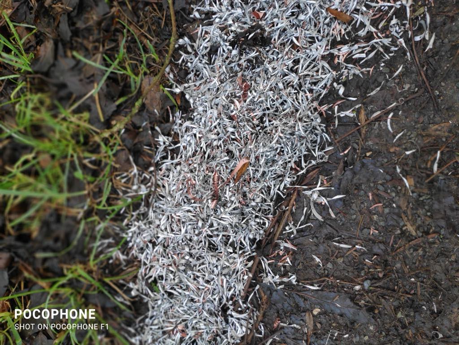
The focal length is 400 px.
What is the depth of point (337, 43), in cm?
36.4
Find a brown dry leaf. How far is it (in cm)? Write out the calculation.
Pixel: (151, 95)
Endpoints: (146, 77), (158, 112)
Apparent size = sqrt((158 - 146)^2 + (112 - 77)^2) = 37 px
Actual size ≈ 3.2 cm
Depth = focal length * actual size / apparent size = 400 * 3.2 / 37 = 34.6 cm
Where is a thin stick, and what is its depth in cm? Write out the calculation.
Pixel: (419, 67)
Endpoints: (409, 20), (437, 108)
Apparent size = sqrt((437 - 409)^2 + (108 - 20)^2) = 92 px
Actual size ≈ 8.3 cm
Depth = focal length * actual size / apparent size = 400 * 8.3 / 92 = 36.1 cm
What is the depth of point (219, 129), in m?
0.358
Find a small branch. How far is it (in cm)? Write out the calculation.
Pixel: (379, 115)
Endpoints: (336, 140), (422, 90)
Apparent size = sqrt((422 - 336)^2 + (140 - 90)^2) = 99 px
Actual size ≈ 9.1 cm
Depth = focal length * actual size / apparent size = 400 * 9.1 / 99 = 36.8 cm
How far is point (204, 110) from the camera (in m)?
0.359
